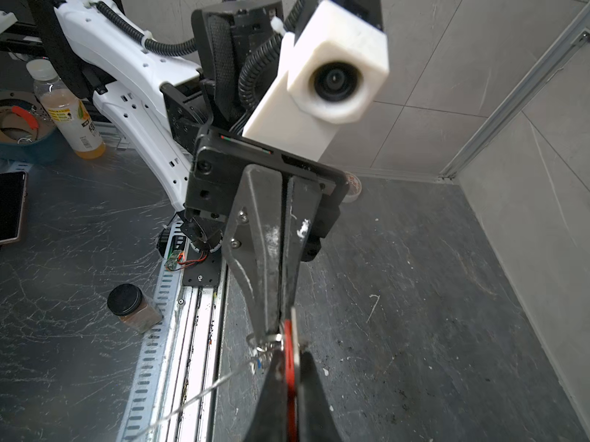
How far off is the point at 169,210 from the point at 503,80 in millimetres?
886

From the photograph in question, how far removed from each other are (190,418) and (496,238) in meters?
0.838

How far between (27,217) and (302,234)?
0.678 metres

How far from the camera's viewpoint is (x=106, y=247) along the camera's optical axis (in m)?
0.508

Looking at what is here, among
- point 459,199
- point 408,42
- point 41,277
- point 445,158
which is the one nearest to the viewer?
point 41,277

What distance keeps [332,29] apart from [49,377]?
57.6 cm

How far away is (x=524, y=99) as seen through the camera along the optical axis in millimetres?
653

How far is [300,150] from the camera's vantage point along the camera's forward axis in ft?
0.509

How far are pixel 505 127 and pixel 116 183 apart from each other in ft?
3.420

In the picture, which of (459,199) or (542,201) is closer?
(542,201)

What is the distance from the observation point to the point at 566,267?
1.807 feet

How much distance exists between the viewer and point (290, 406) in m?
0.074

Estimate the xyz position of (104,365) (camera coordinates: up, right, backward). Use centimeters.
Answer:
(-22.2, -31.3, -40.7)

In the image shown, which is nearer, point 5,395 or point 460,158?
point 5,395

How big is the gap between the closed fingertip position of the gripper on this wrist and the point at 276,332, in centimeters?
1.6

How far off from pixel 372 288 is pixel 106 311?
1.743 ft

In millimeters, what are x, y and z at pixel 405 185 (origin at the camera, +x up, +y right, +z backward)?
(102, 339, -766)

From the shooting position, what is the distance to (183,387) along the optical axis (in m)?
0.413

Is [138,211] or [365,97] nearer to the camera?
[365,97]

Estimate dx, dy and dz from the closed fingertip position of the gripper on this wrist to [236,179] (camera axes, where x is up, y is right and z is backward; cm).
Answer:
(7.3, -3.2, -4.8)

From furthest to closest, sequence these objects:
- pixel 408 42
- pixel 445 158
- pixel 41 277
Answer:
pixel 445 158 > pixel 408 42 > pixel 41 277

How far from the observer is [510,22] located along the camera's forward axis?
539 mm

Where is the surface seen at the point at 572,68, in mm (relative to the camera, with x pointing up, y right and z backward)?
(325, 631, -567)

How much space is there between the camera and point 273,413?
64 millimetres

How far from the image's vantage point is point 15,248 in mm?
477

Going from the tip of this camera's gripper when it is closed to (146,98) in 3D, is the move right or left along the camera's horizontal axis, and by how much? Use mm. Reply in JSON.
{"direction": "left", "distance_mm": 176}

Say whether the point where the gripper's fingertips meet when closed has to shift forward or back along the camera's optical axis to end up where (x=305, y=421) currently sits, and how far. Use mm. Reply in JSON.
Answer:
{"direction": "back", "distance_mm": 33}
